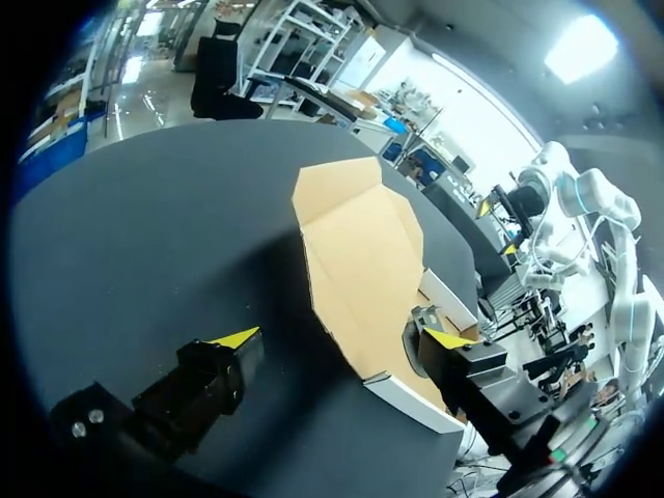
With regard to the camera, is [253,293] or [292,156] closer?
[253,293]

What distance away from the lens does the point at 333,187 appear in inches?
6.84

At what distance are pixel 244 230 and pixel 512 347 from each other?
3.56 metres

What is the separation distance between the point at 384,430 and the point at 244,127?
0.56 meters

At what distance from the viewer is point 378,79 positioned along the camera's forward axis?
3.28m

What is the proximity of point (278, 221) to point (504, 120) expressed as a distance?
4.92 metres

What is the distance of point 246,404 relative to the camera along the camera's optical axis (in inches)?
5.14

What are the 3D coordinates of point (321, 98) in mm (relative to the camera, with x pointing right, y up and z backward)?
(-136, 1059, -1178)

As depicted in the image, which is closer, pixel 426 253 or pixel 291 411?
pixel 291 411

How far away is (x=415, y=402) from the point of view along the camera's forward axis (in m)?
0.18

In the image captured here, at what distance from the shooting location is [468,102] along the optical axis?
3.01 metres

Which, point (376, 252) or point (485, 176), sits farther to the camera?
point (485, 176)

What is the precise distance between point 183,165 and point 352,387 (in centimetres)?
35.5

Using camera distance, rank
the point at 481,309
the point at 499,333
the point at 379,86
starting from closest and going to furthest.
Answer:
the point at 481,309 → the point at 499,333 → the point at 379,86

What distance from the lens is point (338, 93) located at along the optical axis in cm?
114.6

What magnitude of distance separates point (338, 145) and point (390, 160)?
3.70m

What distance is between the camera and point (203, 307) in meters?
0.16

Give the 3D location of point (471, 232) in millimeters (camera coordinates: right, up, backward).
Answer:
(737, 133, -1080)

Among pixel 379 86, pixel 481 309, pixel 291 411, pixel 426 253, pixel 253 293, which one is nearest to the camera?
pixel 291 411

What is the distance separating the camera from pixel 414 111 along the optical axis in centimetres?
364.8

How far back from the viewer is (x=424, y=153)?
3607 mm

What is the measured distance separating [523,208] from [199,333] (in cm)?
57.6

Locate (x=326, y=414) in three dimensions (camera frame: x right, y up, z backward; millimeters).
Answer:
(-13, -140, -156)
